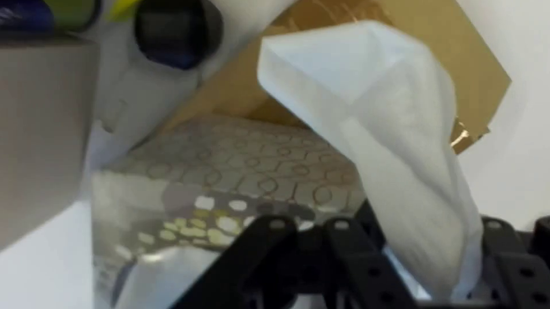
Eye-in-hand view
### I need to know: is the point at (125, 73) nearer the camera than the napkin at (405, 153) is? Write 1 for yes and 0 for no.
0

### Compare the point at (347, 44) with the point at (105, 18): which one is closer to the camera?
The point at (347, 44).

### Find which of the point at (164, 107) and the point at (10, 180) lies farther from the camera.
The point at (164, 107).

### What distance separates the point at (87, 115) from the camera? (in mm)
About 345 millimetres.

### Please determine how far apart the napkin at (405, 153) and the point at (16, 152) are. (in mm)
About 236 millimetres.

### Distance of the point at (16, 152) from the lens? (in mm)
About 267 millimetres.

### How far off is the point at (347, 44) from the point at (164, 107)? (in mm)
About 232 millimetres.

